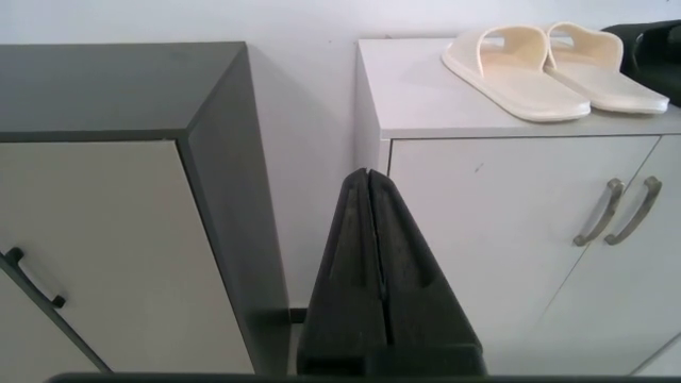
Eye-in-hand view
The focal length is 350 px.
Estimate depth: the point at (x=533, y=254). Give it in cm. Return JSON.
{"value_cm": 43.8}

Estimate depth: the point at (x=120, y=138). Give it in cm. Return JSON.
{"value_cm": 32.8}

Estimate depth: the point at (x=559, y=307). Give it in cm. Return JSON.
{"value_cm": 52.4}

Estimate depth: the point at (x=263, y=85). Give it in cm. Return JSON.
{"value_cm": 57.9}

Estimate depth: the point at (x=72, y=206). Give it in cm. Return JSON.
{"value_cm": 36.8}

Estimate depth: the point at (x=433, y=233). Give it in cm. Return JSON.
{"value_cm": 40.6}

